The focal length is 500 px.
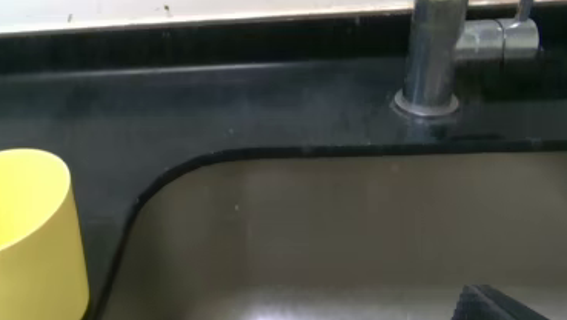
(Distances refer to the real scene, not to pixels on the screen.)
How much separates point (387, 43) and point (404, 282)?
0.220m

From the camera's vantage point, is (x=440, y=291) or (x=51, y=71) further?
(x=51, y=71)

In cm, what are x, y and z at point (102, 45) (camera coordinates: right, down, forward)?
(-17.4, -11.0, 45.7)

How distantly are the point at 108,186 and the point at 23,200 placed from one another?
0.083 metres

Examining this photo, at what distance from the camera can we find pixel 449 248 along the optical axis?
1.147 ft

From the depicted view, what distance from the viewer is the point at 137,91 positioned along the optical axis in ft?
1.413

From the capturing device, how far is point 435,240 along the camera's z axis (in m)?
0.348

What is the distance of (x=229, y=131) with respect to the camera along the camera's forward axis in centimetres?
38.0

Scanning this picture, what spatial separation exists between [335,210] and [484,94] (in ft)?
0.545

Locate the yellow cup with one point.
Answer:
[3, 245]

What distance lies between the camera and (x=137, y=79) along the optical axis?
0.449 metres

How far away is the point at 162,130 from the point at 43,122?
0.107 meters

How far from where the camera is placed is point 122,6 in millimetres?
463

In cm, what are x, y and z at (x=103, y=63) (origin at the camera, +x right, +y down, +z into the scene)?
(-17.5, -9.3, 46.5)

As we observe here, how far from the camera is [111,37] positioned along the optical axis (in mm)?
455

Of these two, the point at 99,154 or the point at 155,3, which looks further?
the point at 155,3

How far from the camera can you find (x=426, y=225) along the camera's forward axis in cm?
34.5
